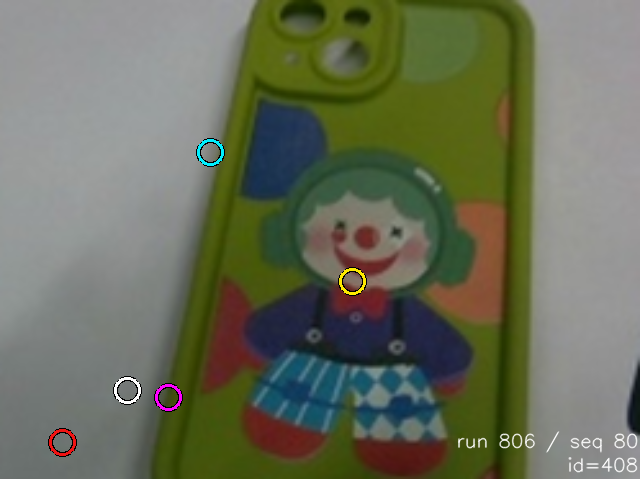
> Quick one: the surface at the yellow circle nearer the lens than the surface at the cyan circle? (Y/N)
Y
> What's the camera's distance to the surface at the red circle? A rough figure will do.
Looks like 0.15 m.
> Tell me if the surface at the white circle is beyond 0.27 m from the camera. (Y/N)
N
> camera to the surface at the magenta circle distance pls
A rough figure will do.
The depth is 0.15 m.
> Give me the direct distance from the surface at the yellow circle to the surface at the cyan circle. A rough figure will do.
It comes to 0.06 m.
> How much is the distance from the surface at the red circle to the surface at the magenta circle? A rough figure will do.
0.03 m
